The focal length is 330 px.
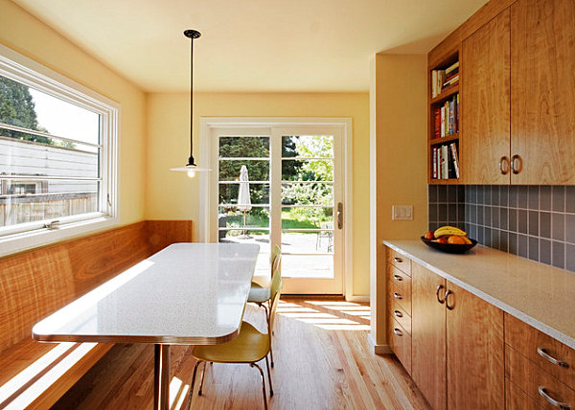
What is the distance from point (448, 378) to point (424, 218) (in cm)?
128

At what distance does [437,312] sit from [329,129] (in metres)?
2.54

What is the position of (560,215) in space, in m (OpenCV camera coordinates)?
(1.44, 0.05, 1.76)

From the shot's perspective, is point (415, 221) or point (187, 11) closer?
point (187, 11)

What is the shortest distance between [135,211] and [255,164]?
140 cm

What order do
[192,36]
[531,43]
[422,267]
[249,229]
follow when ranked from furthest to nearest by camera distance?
1. [249,229]
2. [192,36]
3. [422,267]
4. [531,43]

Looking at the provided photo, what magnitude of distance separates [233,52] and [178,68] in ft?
2.15

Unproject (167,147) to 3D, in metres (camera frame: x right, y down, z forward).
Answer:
(-1.35, -0.65, 3.73)

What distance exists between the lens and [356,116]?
372 centimetres

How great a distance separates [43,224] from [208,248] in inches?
46.9

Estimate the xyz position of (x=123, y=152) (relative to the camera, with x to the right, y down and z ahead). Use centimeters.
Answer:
(-162, -51, 327)

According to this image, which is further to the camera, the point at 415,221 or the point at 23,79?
the point at 415,221

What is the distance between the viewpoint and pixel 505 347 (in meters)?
1.25

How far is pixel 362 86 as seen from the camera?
3.48m

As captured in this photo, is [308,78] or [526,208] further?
[308,78]

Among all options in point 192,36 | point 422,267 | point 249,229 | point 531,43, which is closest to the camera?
point 531,43

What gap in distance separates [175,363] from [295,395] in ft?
3.10

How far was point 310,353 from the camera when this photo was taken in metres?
2.59

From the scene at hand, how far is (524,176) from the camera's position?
1660mm

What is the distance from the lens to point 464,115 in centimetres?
219

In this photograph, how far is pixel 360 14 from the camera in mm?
2072

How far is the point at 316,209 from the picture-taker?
3859mm

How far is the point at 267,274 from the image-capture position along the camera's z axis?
3896 millimetres
